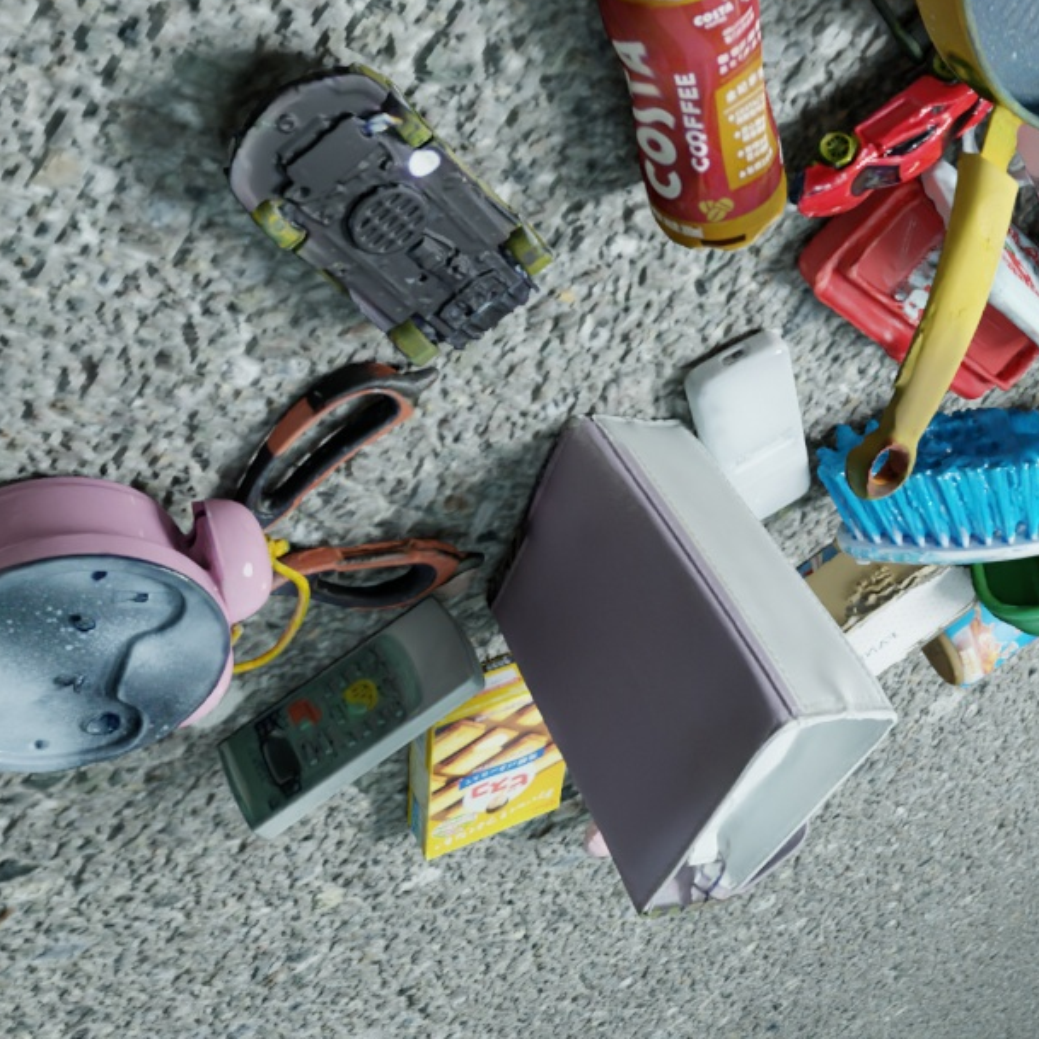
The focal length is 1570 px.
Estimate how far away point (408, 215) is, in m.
0.553
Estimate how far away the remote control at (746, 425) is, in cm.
81.6
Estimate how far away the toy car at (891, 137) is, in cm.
69.5
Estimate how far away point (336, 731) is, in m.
0.763
